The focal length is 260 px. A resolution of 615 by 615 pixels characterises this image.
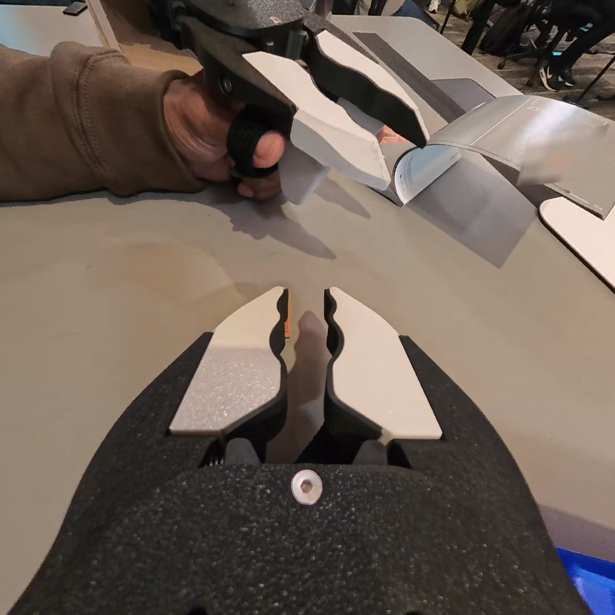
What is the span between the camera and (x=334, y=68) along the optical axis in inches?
6.01

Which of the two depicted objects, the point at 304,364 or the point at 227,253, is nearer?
the point at 304,364

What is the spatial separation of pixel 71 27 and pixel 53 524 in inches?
23.09

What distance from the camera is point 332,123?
122mm

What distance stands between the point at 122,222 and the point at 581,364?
1.212ft

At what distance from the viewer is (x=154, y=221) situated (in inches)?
8.38

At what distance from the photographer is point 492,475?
5.6cm

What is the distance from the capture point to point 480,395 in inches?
6.77

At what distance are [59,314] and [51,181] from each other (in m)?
0.109

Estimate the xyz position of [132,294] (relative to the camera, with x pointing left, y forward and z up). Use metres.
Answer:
(0.121, 0.179, 0.009)

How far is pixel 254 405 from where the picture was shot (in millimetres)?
69

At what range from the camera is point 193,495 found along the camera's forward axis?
0.048 meters

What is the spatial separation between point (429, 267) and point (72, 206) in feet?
0.988

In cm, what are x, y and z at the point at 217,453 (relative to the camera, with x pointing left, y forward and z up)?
(2.2, 6.4, -3.6)

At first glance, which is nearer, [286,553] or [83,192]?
[286,553]

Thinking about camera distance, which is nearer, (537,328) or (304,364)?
(304,364)

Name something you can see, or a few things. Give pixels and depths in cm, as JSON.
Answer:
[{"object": "brown sleeve", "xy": [79, 126], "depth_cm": 17.6}]

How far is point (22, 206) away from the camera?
20.6 centimetres
